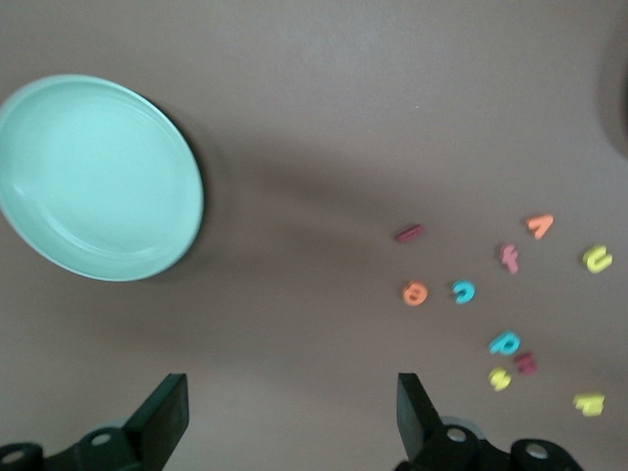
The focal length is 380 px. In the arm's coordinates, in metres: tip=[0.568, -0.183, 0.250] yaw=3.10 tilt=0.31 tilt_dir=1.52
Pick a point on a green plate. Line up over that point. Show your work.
Green plate: at (94, 176)
Spot straight below the gripper: (306, 206)
Error right in the image ≈ -0.211 m
Error up in the image ≈ 0.038 m
Image right, in the arm's axes = (cos(yaw), sin(yaw)) = (cos(3.10), sin(3.10)) = (-0.999, 0.042)
Image up, in the arm's axes = (-sin(yaw), cos(yaw)) = (-0.042, -0.999)
Move = error right * image right + error up * image up = -0.211 * (-0.999, 0.042) + 0.038 * (-0.042, -0.999) = (0.209, -0.047) m
New position = tip + move = (0.568, -0.183) + (0.209, -0.047) = (0.777, -0.230) m
Distance to move = sqrt(0.209^2 + (-0.047)^2) = 0.214 m
Lined up before moving (within 0.02 m)? 0.214 >= 0.02, so no
